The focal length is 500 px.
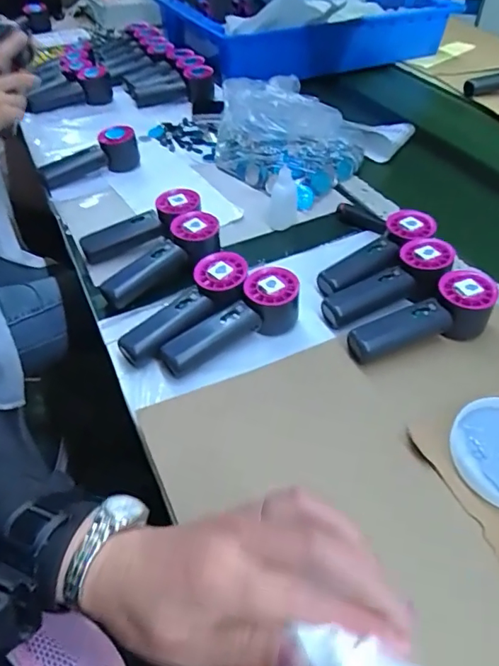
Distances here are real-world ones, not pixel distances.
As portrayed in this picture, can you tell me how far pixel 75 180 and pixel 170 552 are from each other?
0.651 m

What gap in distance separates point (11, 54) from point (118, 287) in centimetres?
39.3

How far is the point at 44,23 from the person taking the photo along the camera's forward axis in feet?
4.293

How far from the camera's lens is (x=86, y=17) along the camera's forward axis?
1376mm

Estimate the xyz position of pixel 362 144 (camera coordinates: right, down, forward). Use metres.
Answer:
(0.187, -0.314, 0.818)

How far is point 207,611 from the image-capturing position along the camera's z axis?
0.805ft

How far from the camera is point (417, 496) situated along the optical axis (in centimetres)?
41.8

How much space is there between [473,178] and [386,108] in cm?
30.3

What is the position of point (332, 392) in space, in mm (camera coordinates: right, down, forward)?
(80, 57, 484)

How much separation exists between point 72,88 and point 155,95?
161 millimetres

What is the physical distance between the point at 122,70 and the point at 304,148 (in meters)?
0.580

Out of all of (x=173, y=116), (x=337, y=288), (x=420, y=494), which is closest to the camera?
(x=420, y=494)

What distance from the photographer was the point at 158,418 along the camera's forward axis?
1.483ft

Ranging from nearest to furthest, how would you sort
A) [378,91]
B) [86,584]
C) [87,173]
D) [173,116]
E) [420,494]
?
[86,584], [420,494], [87,173], [173,116], [378,91]

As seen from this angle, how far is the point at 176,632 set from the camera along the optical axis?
249 millimetres

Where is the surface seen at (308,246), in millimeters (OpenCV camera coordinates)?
(78, -114, 654)

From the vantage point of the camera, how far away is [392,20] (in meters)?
1.101

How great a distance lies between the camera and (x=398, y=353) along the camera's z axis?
1.660 feet

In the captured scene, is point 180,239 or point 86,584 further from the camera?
point 180,239

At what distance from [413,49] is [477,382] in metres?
1.023

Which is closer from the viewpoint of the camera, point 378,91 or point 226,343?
point 226,343

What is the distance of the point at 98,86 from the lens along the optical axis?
0.977 metres

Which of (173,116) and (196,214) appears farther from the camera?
(173,116)
